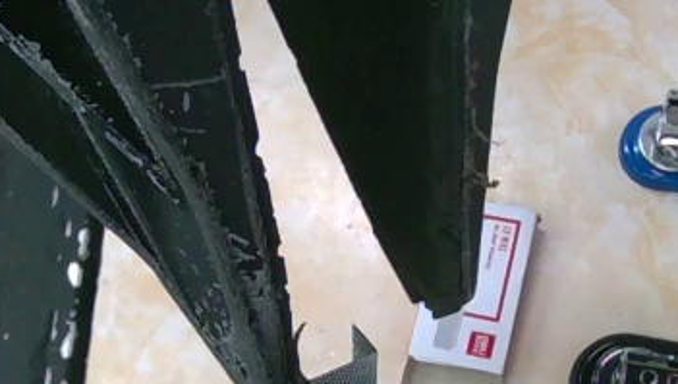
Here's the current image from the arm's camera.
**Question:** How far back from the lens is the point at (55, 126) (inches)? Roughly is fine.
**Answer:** 5in

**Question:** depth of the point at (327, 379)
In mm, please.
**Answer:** 125mm

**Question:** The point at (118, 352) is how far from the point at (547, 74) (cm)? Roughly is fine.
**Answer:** 23cm

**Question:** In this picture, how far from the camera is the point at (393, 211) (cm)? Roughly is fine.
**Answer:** 13cm

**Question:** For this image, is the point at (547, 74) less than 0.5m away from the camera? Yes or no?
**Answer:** Yes

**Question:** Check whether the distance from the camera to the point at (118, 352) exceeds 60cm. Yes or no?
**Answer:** No

